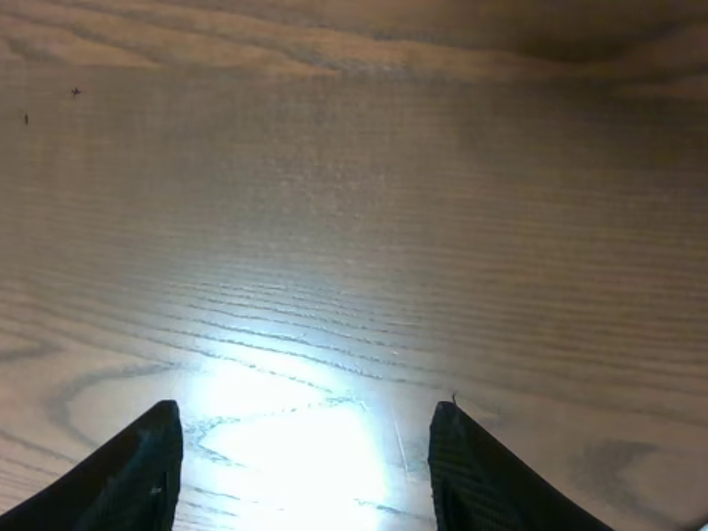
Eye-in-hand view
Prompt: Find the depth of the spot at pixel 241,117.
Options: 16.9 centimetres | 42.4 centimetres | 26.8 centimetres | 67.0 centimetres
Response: 26.8 centimetres

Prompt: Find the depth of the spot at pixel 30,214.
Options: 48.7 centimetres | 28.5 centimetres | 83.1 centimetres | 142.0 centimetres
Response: 28.5 centimetres

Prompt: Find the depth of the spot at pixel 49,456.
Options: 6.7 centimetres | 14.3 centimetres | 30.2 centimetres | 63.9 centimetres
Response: 30.2 centimetres

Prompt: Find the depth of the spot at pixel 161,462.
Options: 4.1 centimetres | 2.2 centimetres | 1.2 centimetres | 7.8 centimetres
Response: 7.8 centimetres

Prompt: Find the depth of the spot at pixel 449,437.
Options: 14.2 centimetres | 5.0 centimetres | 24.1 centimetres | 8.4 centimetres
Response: 8.4 centimetres

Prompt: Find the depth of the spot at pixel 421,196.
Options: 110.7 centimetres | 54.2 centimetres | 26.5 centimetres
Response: 26.5 centimetres

